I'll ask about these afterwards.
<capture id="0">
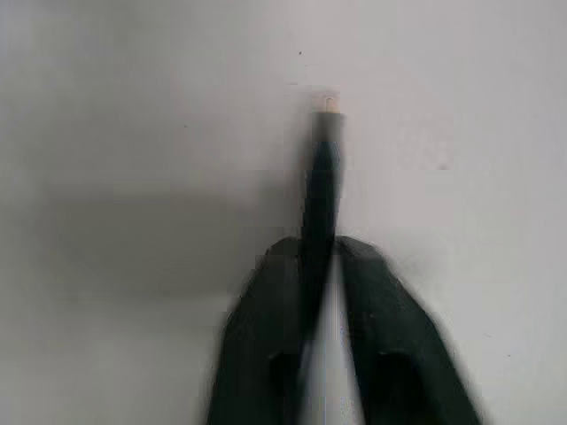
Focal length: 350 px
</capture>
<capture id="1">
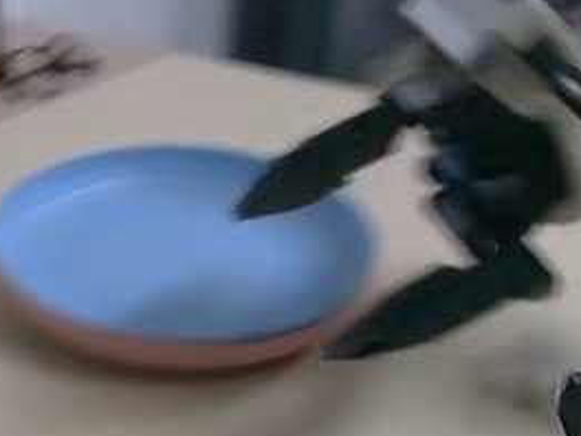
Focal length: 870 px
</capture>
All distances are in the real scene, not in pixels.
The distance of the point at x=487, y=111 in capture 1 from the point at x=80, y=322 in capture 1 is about 18 centimeters.
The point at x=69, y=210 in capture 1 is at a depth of 47 centimeters.
